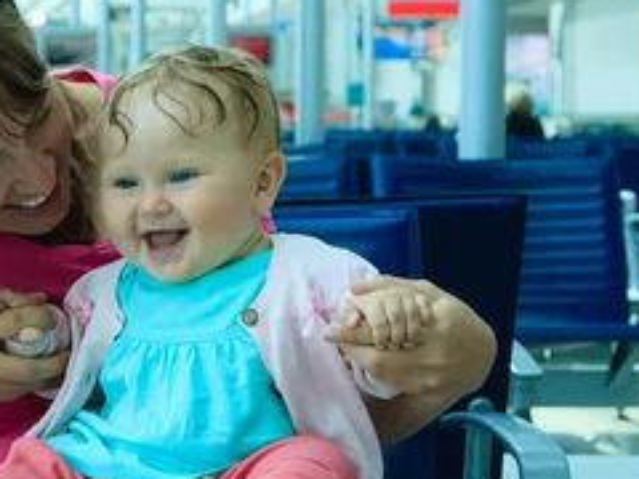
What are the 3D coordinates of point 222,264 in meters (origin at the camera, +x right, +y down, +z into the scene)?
(-0.11, 0.03, 1.85)

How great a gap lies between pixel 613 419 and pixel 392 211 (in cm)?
437

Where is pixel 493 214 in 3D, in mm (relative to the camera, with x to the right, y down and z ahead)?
(296, -44, 2770)

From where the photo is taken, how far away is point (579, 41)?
30.7m

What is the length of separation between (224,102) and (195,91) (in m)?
0.03

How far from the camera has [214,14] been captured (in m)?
10.7

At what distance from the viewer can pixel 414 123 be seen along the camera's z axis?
2732 cm

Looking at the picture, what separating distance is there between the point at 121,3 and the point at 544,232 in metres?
28.6

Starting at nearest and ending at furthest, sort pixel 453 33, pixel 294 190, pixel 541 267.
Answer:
pixel 294 190, pixel 541 267, pixel 453 33

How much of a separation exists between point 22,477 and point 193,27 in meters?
37.1

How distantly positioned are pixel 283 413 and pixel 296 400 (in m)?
0.02

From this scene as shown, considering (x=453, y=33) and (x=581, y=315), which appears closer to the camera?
(x=581, y=315)

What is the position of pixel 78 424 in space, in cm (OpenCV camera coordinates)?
(-27, 21, 178)

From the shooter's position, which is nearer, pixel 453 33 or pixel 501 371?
pixel 501 371

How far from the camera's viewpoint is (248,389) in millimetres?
1738

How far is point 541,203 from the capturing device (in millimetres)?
5294

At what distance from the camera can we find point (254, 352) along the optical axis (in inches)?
69.2

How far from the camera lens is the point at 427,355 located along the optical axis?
5.68 ft

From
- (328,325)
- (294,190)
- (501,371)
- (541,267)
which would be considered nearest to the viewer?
(328,325)

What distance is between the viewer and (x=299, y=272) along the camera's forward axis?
180cm

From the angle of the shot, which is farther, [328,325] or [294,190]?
[294,190]

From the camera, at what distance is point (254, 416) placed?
1.74 metres

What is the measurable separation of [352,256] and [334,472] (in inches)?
10.7
